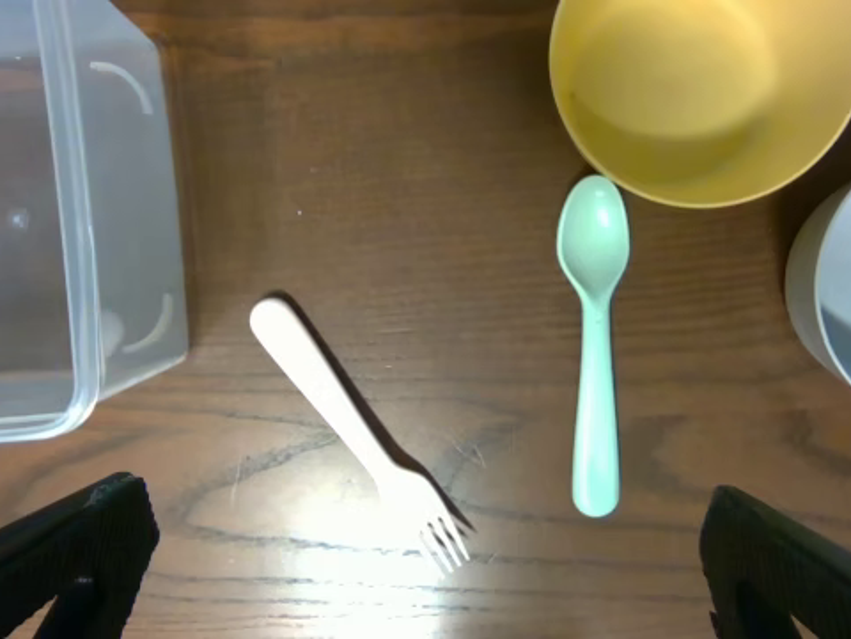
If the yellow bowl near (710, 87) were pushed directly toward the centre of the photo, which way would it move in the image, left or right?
Left.

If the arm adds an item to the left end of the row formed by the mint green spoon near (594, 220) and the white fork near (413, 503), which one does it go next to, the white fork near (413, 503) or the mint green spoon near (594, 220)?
The white fork.

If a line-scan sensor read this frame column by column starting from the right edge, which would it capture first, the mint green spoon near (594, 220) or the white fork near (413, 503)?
The mint green spoon.

